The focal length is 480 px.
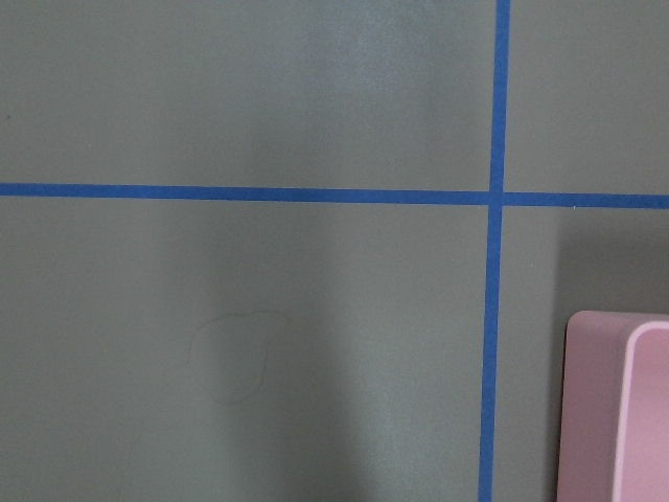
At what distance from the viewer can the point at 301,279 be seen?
14.55 inches

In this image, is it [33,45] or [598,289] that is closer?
[598,289]

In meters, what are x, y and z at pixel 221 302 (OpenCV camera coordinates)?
(-0.089, 0.041, 0.374)

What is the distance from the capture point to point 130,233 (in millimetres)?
377

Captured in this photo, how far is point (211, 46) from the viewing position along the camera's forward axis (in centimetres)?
37.0

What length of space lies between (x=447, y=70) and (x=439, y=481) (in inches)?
12.14

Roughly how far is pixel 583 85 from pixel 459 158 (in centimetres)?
10.3

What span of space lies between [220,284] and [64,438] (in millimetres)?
178

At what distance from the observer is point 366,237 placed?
14.39 inches

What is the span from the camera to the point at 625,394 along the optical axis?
257 millimetres

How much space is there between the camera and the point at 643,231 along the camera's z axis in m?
0.351

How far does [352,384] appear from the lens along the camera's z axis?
369 millimetres

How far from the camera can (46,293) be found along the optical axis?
0.383 m

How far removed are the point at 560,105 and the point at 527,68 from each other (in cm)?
3.6

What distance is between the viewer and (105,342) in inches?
15.00

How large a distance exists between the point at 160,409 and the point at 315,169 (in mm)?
223

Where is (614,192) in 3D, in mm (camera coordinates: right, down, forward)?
(203, -41, 352)

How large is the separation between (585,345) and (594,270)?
6.8 cm

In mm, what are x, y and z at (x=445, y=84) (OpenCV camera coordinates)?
(82, -123, 358)
